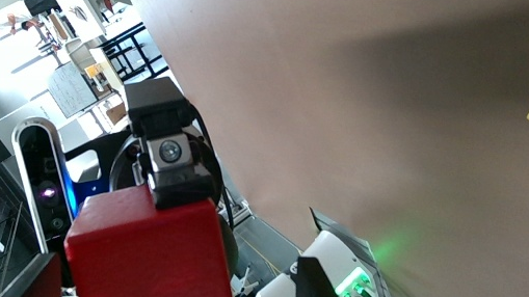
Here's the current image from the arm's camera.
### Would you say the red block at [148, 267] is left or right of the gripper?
Left.

